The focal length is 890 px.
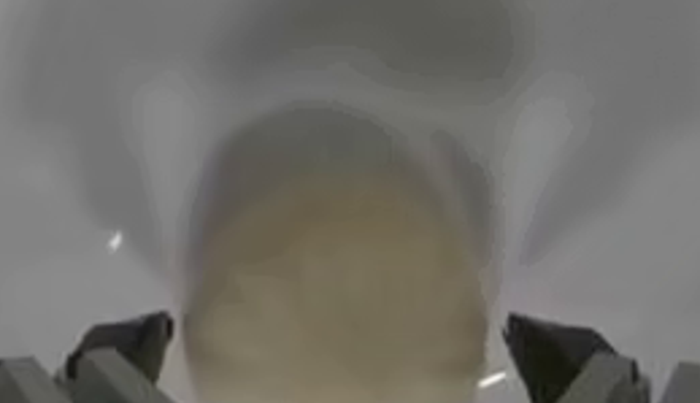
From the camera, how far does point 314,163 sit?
24.7cm

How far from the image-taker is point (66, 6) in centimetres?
23.1

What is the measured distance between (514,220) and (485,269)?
0.053 feet

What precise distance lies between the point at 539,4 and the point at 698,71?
50 millimetres

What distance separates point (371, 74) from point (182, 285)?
0.263 feet

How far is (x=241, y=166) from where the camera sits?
0.24 metres

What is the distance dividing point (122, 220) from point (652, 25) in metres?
0.16

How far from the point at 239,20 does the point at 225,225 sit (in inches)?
2.27

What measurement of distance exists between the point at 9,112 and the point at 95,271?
50mm

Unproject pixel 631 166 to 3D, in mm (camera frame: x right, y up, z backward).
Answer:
(80, 10, -257)

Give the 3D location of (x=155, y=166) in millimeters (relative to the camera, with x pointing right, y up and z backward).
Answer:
(-54, 10, -243)

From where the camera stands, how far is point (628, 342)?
0.27 meters

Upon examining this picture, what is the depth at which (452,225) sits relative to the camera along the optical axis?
25.3 centimetres

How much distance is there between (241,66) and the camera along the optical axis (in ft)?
0.79

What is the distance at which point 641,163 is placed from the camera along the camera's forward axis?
0.842 ft

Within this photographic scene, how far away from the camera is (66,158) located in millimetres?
240

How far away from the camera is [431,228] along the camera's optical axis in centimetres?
25.5

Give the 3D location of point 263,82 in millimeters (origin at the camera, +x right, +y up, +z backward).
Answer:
(-24, 33, -242)
